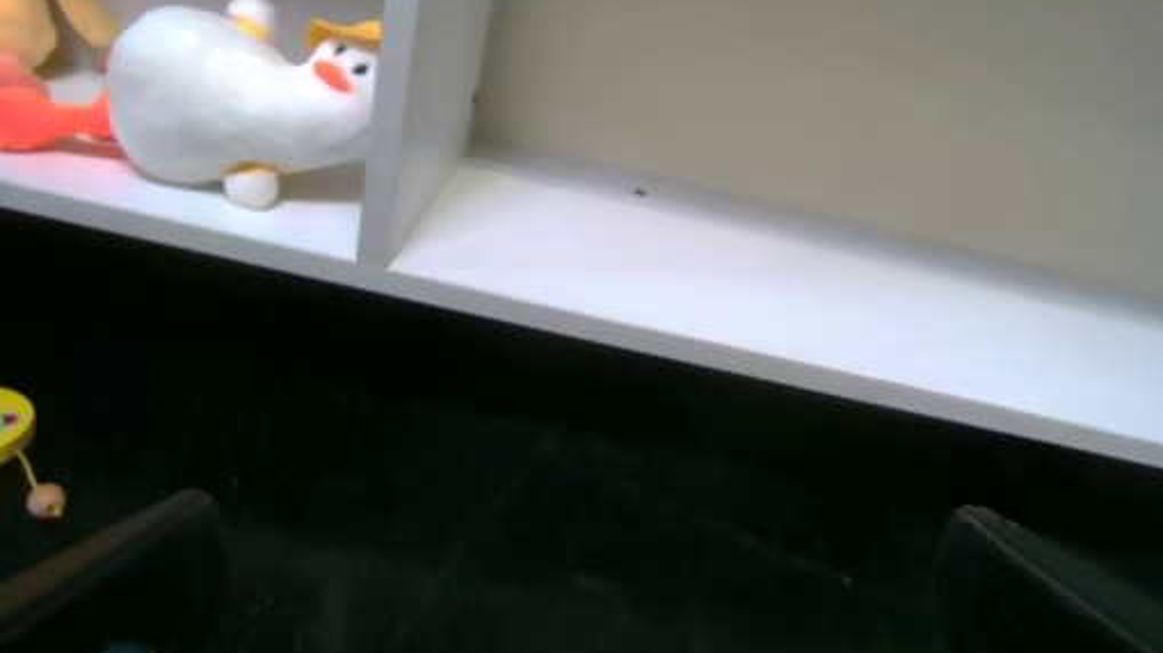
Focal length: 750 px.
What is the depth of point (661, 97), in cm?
46.0
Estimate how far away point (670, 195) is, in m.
0.46
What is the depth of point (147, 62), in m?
0.30
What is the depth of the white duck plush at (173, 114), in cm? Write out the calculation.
Actual size ≈ 7.4 cm
Endpoints: (160, 179), (196, 9)
Size in the image = sqrt((196 - 160)^2 + (179 - 9)^2) = 174 px
Distance = focal length * actual size / size in the image = 750 * 7.4 / 174 = 31.9 cm
